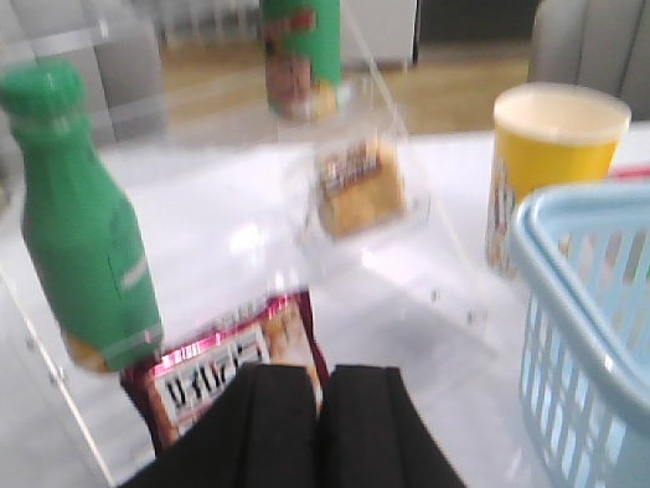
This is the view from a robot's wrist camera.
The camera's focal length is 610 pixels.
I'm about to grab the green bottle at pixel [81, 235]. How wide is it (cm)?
6.2 cm

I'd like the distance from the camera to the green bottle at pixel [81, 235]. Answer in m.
0.347 m

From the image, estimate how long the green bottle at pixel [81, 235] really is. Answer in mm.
190 mm

